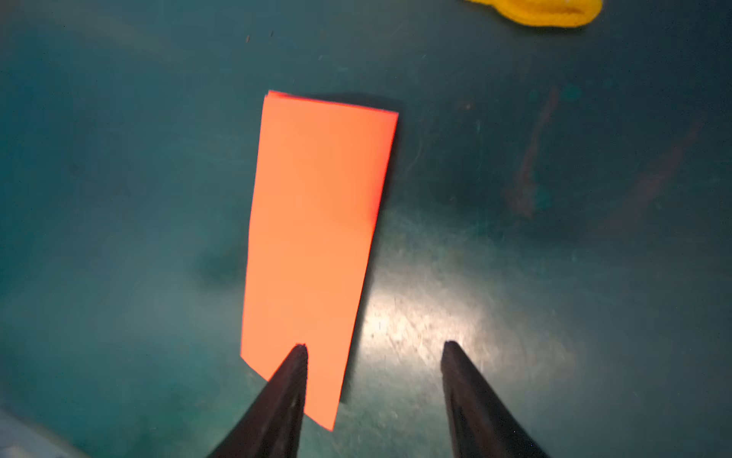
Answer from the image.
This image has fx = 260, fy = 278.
how much to move the arm left or right and up or down so it lines up with the paper at [324, 142]
0.025 meters left; 0.053 meters up
I want to know how far the paper at [324, 142] is from the camera.
0.160 meters
